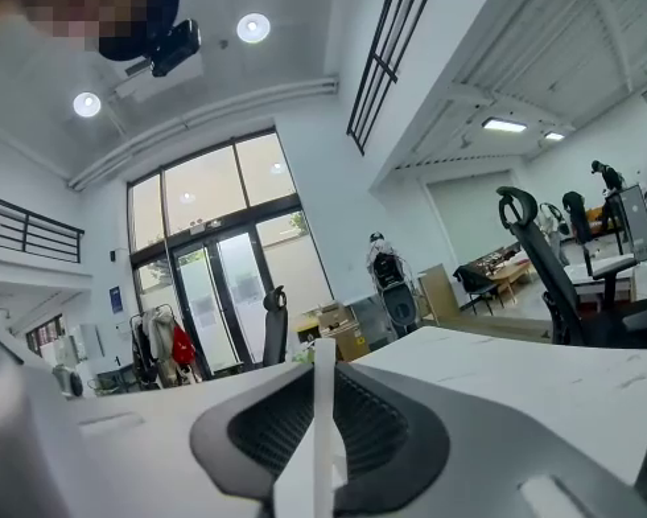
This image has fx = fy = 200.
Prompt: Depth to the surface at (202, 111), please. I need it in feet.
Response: 9.5ft

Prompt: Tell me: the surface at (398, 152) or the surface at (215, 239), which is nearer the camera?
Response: the surface at (398, 152)

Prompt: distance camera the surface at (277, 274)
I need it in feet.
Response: 10.8ft

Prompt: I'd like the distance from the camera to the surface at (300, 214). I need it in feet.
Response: 11.4ft

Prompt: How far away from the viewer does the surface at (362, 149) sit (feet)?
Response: 10.8ft

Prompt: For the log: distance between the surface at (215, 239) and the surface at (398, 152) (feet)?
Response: 10.5ft

